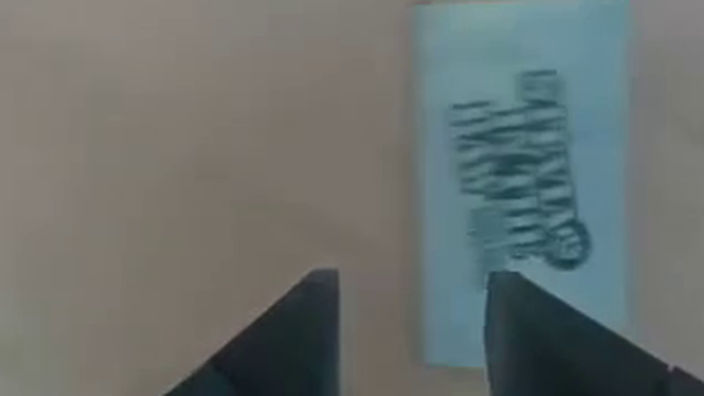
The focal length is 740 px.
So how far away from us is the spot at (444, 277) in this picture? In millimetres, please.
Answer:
It's roughly 131mm from the lens.
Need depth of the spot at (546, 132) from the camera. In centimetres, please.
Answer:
I'd say 12.8cm.
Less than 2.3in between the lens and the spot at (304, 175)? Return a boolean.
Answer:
False
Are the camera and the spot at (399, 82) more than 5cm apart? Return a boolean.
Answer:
True
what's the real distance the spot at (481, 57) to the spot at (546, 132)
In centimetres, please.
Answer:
The distance is about 1.7cm.
